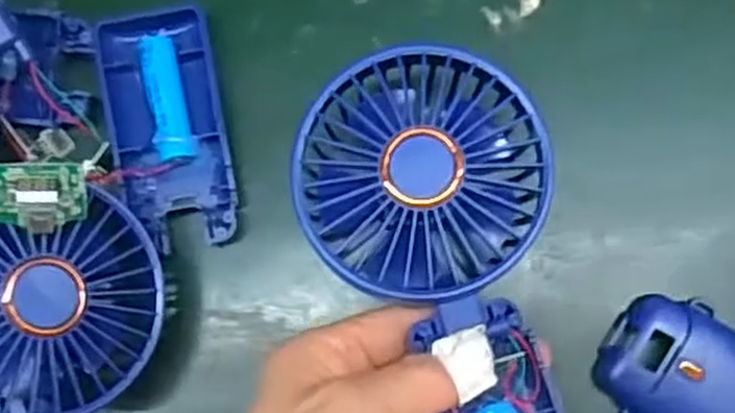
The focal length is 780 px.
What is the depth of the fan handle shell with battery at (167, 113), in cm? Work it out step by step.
Edges: (164, 8), (210, 244)
True size ≈ 9.4 cm
Apparent size = √((210 - 164)² + (244 - 8)²) = 240 px
Distance = focal length × true size / apparent size = 780 × 9.4 / 240 = 30.6 cm
